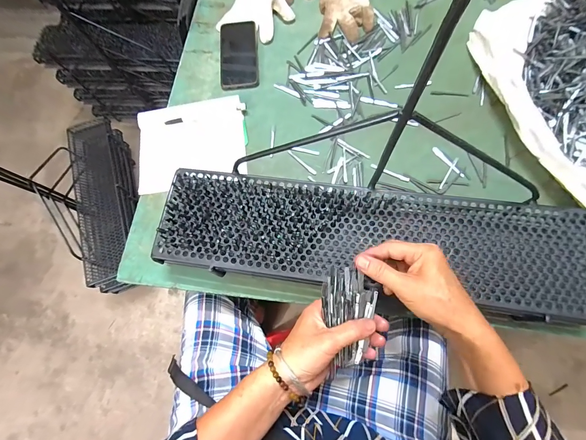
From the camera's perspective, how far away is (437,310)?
27.1cm

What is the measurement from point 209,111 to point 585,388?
4.451 feet

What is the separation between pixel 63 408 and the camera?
3.273 feet

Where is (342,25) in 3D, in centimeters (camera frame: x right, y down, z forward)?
(10.5, -40.8, 59.7)

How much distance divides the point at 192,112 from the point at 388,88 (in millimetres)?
379

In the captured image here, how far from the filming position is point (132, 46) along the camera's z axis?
1.008m

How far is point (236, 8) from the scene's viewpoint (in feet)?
2.042

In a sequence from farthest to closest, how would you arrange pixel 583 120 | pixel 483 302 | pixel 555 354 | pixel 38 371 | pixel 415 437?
1. pixel 38 371
2. pixel 555 354
3. pixel 583 120
4. pixel 415 437
5. pixel 483 302

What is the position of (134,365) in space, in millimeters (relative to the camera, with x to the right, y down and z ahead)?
(-563, 515, 1011)

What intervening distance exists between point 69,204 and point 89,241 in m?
0.149

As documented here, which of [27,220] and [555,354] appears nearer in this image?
[555,354]

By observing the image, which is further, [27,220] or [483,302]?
[27,220]

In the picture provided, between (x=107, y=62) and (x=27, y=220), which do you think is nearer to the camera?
(x=107, y=62)

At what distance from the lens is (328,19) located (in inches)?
23.88

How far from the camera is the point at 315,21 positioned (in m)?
0.614

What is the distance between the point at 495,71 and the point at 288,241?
1.561 feet

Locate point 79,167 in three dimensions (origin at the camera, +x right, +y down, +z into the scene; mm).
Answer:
(-794, -196, 1060)

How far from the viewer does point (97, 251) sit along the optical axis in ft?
3.163

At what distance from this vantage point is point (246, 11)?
24.32 inches

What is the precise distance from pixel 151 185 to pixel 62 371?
38.82 inches

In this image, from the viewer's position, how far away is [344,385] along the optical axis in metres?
0.431

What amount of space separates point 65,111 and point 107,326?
41.36 inches

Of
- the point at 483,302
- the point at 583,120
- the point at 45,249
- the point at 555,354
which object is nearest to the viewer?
the point at 483,302
